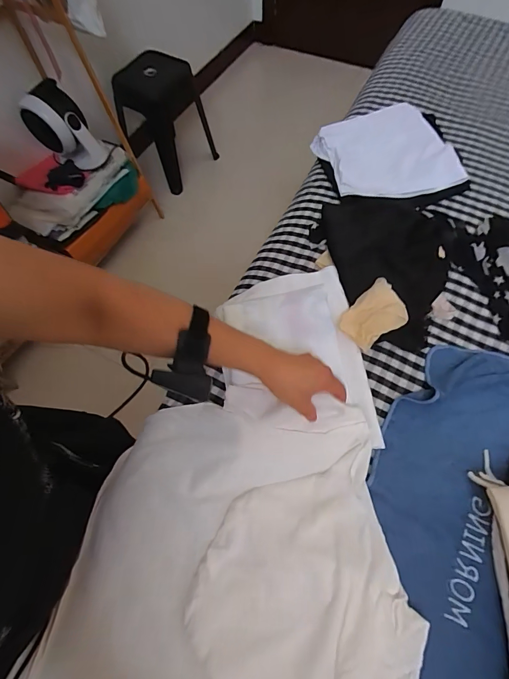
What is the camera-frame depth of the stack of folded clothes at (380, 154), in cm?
78.8
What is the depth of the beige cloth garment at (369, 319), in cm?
58.8
